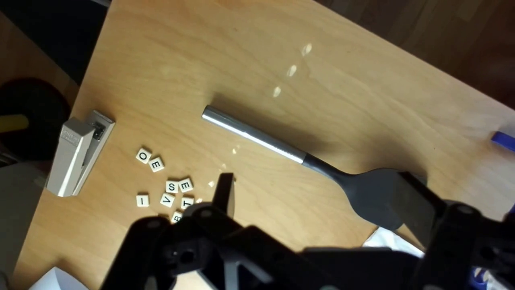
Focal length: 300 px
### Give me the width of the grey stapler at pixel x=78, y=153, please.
About 60 millimeters.

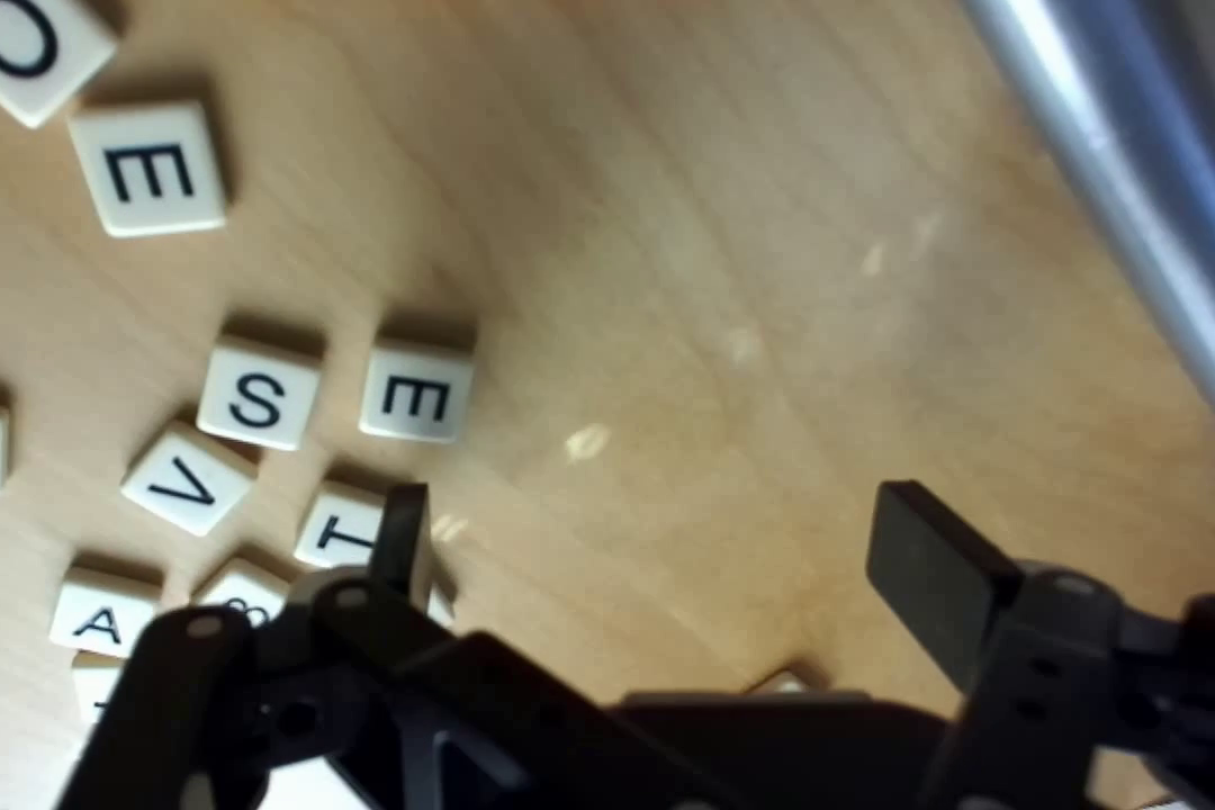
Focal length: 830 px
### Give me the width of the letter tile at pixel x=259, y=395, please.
About 19 millimeters.

